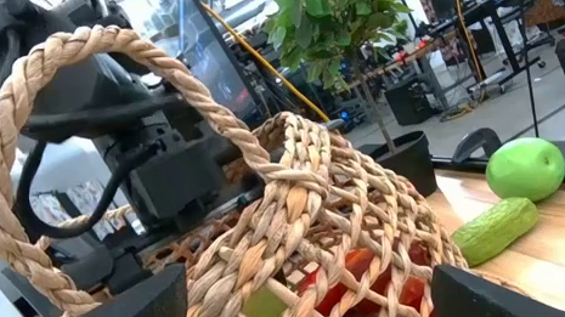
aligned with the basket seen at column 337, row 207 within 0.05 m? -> Yes
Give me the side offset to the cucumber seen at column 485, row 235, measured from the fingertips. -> Right 0.219 m
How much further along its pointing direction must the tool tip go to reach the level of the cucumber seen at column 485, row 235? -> 0.302 m
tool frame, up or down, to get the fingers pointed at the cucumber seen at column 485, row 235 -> Down
